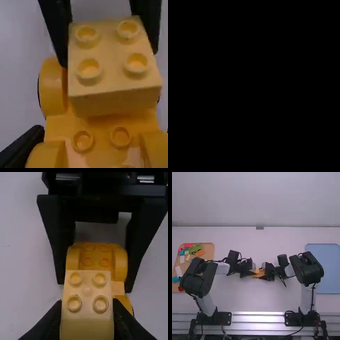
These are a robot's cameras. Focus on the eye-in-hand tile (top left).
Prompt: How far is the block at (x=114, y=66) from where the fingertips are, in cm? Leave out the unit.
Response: 4.1

